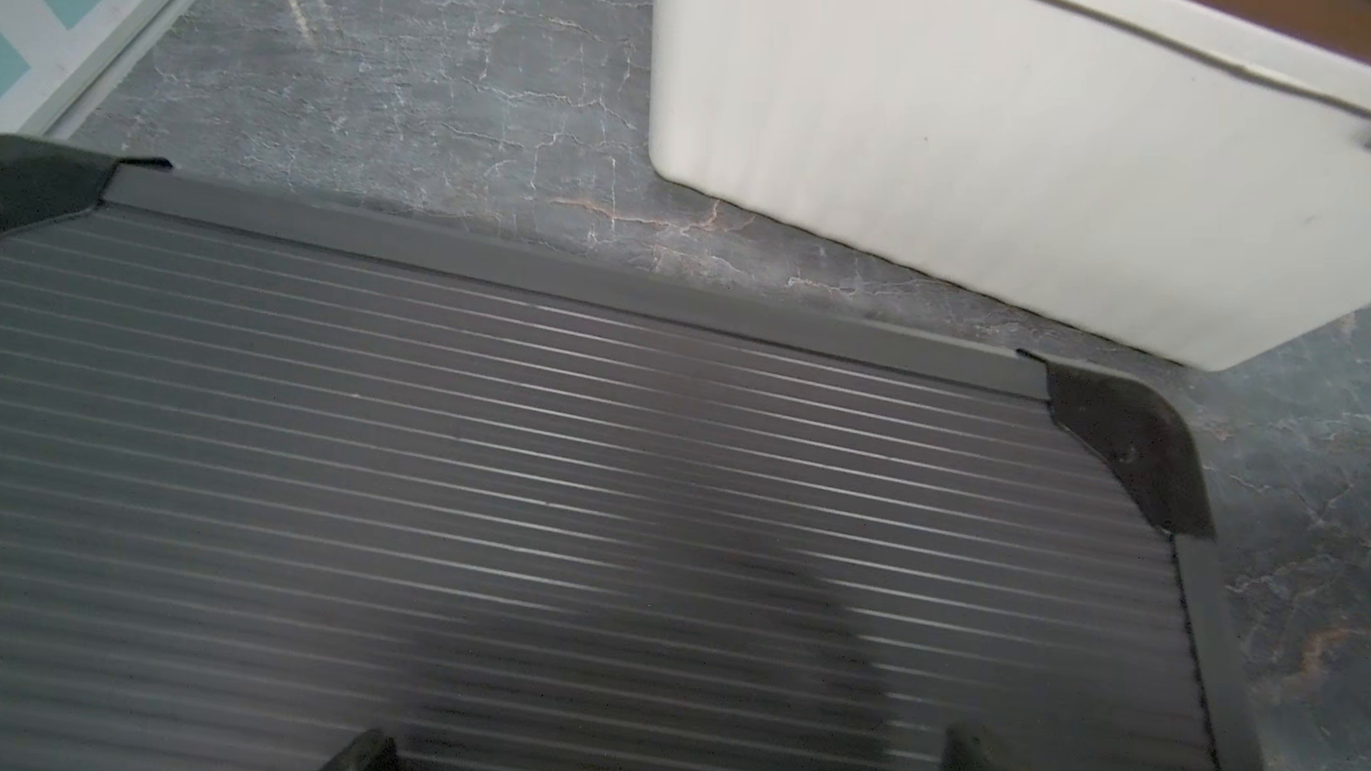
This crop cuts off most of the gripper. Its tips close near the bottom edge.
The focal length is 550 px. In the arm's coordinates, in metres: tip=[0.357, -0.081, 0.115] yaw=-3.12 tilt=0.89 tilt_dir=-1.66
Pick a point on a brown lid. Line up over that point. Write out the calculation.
Brown lid: pixel (1324, 21)
Where the gripper would land: (663, 760)
Offset right in the image ≈ 0.172 m
Offset up in the image ≈ 0.165 m
Image right, in the arm's axes = (cos(yaw), sin(yaw)) = (cos(-3.12), sin(-3.12)) = (-1.000, -0.022)
Image up, in the arm's axes = (-sin(yaw), cos(yaw)) = (0.022, -1.000)
Move = offset right · image right + offset up · image up = 0.172 · (-1.000, -0.022) + 0.165 · (0.022, -1.000) = (-0.168, -0.169) m
Target = tip + move = (0.357, -0.081) + (-0.168, -0.169) = (0.189, -0.250) m
Distance to move = √((-0.168)² + (-0.169)²) = 0.238 m
Lined up already (within 0.02 m)? 0.238 ≥ 0.02, so no
